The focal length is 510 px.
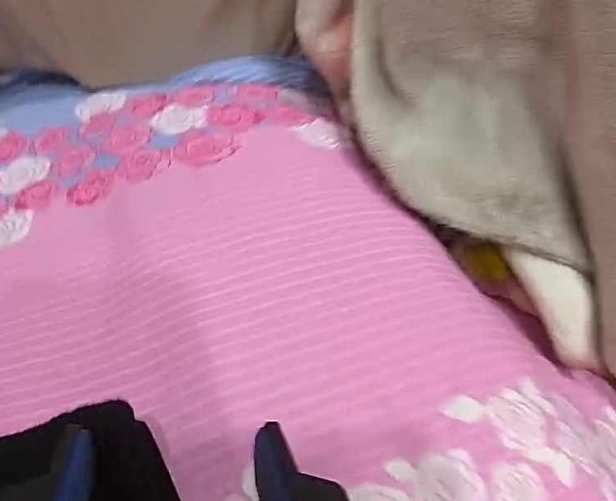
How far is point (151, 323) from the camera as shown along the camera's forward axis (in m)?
0.198

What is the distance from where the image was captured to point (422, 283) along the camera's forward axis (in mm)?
219

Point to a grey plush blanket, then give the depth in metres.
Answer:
(541, 90), 0.226 metres

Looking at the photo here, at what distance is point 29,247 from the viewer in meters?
0.238

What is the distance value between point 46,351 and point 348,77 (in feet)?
0.771

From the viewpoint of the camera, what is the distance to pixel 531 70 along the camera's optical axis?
0.226 meters

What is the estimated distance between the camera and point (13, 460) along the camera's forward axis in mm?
135

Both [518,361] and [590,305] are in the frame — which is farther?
[590,305]

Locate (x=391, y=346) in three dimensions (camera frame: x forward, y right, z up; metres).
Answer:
(0.190, 0.033, -0.035)

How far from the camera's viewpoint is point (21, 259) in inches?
9.08

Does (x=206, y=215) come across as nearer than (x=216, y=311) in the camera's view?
No

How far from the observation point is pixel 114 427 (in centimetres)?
14.7

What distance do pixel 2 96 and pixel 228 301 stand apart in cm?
32.5

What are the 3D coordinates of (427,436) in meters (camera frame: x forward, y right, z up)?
(0.160, 0.043, -0.060)

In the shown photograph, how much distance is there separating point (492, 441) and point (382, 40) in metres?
0.208

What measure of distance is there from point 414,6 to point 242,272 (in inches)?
6.65

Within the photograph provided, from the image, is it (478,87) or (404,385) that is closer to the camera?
(404,385)

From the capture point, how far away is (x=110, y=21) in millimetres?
335
